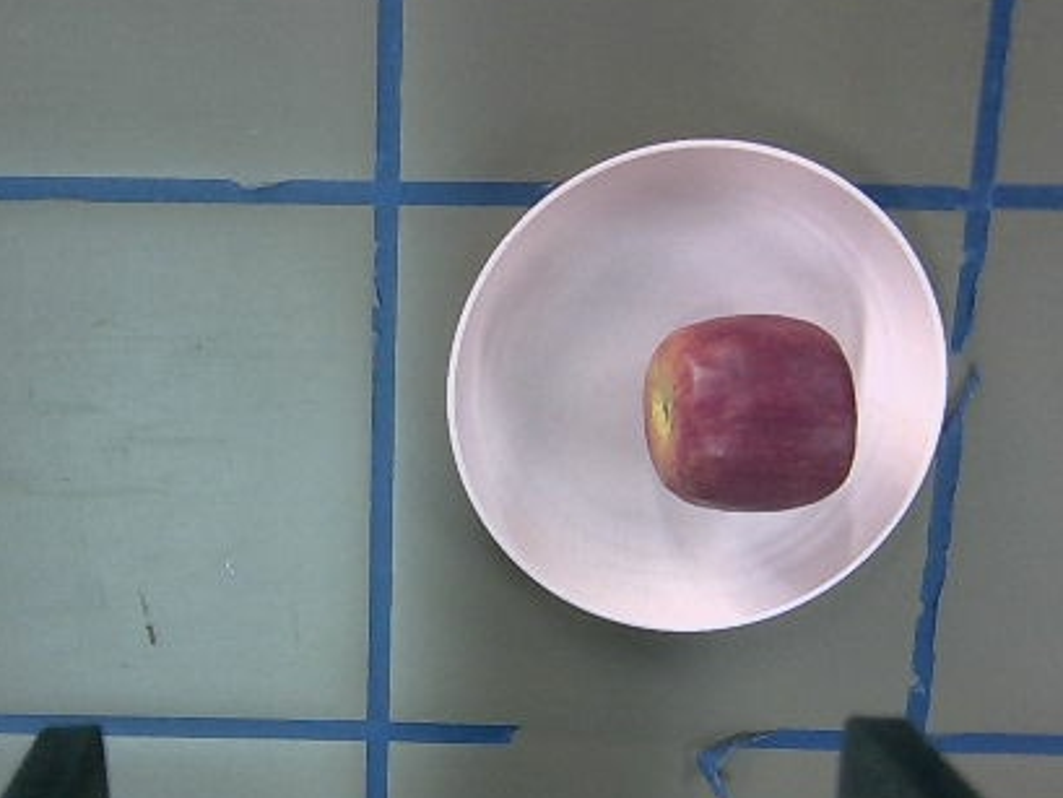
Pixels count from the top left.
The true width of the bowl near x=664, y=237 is 7.7in.
